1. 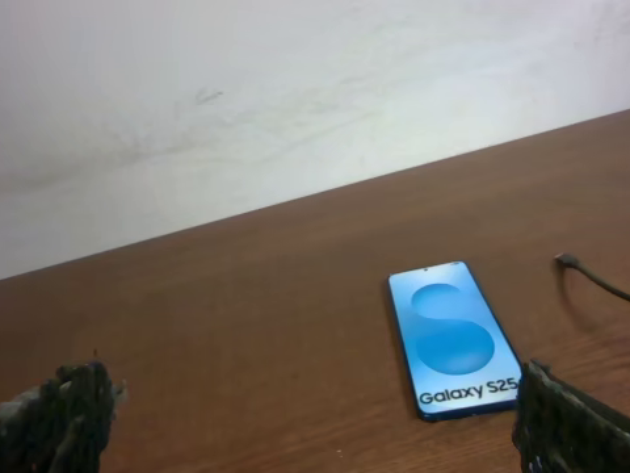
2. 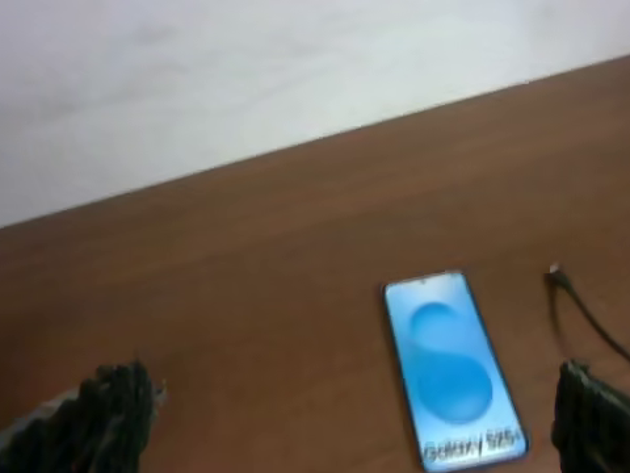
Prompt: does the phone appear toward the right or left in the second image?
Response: right

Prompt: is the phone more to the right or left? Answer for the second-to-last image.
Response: right

